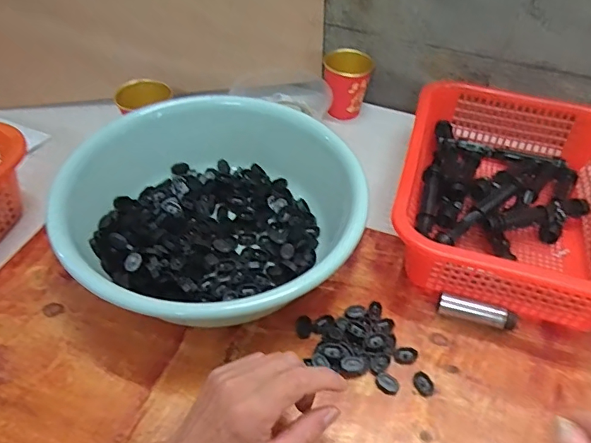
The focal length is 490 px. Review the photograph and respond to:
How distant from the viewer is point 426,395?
1.454 feet

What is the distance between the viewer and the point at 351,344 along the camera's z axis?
1.533ft

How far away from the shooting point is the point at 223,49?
0.732 meters

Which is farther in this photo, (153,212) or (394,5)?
(394,5)

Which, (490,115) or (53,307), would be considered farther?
(490,115)

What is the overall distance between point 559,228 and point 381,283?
0.225m

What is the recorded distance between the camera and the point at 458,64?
68.8 centimetres

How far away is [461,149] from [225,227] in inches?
13.24

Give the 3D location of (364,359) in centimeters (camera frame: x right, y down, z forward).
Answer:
(6.5, 12.9, 45.6)

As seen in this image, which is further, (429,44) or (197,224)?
(429,44)

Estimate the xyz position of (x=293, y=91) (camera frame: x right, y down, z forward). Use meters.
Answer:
(-0.003, -0.201, 0.753)

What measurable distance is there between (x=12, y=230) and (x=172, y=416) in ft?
1.033

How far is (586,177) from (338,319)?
39.1 centimetres

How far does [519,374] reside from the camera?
0.459 meters

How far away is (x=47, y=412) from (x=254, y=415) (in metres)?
0.212

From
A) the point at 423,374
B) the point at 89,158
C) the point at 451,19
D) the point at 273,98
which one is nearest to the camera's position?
the point at 423,374

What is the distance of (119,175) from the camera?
557mm

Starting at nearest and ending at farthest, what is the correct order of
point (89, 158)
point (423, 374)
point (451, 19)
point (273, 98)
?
1. point (423, 374)
2. point (89, 158)
3. point (451, 19)
4. point (273, 98)

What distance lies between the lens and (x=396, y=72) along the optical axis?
72.9 centimetres

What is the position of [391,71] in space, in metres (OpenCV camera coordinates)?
(0.144, -0.225, 0.732)

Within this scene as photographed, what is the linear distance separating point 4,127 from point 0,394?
302 millimetres

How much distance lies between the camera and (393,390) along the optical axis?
1.450 ft

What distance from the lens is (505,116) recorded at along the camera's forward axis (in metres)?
0.673
